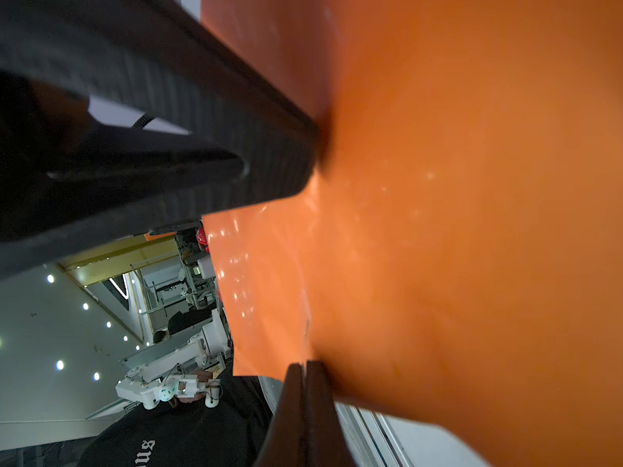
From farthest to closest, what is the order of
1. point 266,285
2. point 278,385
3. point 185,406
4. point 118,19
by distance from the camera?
point 185,406 > point 278,385 > point 266,285 > point 118,19

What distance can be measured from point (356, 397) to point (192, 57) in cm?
8.7

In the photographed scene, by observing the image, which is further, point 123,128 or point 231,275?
point 231,275

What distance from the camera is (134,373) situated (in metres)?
0.820

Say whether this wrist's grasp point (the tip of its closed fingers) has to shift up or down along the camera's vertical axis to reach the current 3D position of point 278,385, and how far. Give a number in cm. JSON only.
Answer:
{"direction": "down", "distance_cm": 24.3}

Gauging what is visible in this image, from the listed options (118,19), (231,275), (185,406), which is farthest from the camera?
(185,406)

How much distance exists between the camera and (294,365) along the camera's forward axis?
0.299ft

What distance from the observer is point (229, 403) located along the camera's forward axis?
902 mm

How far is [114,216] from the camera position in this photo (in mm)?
53

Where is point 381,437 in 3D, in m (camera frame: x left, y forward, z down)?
(-0.061, 0.237, 0.167)

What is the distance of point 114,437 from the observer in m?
0.823

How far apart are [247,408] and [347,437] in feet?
2.414

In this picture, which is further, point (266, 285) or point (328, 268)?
point (266, 285)

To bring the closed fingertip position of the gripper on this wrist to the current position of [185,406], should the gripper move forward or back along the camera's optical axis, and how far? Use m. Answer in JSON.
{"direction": "forward", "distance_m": 0.800}

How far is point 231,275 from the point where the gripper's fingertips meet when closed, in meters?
0.066

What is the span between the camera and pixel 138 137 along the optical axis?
0.212 feet

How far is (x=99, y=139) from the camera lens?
64mm

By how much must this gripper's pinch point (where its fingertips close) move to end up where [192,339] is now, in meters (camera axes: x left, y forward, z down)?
(0.438, 0.865, 0.316)

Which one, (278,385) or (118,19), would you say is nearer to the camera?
(118,19)

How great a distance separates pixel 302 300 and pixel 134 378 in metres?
0.993

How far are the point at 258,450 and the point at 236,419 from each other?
119mm

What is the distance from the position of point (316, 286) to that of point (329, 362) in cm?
2.4

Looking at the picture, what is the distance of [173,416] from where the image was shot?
0.871 meters

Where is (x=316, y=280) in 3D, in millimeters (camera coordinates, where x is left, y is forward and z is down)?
(-1, 82, 13)

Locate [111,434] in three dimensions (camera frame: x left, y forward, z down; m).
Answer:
(0.644, 0.832, 0.603)

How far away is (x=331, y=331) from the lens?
0.265 feet

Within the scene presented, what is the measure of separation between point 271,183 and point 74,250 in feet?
0.148
